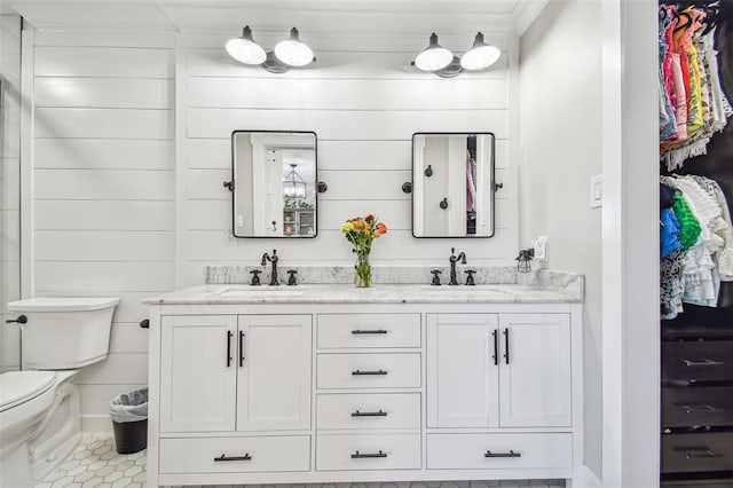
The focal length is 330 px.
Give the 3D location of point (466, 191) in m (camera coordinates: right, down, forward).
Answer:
(0.60, -0.31, 1.98)

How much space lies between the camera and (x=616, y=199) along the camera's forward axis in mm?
1175

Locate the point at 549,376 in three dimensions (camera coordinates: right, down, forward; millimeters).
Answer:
(793, 574, 1425)

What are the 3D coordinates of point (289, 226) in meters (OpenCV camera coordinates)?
(-0.46, -0.11, 1.97)

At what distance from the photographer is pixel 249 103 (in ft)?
6.45

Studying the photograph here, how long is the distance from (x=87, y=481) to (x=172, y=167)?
1647mm

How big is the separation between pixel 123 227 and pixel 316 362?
151cm

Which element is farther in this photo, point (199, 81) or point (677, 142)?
point (199, 81)

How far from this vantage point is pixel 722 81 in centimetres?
131

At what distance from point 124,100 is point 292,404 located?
2019mm

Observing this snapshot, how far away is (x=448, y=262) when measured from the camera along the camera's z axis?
1.99 meters

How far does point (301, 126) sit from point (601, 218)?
1609 mm

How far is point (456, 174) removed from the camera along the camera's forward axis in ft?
6.50

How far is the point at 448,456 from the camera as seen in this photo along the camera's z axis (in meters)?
1.42

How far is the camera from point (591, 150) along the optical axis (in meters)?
1.39

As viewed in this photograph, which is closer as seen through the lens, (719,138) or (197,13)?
(719,138)

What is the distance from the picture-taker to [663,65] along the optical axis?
1223mm

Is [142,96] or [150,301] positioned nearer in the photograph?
[150,301]

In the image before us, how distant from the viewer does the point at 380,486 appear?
4.93ft

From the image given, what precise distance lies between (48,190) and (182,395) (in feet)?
5.13

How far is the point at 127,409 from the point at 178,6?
221 centimetres
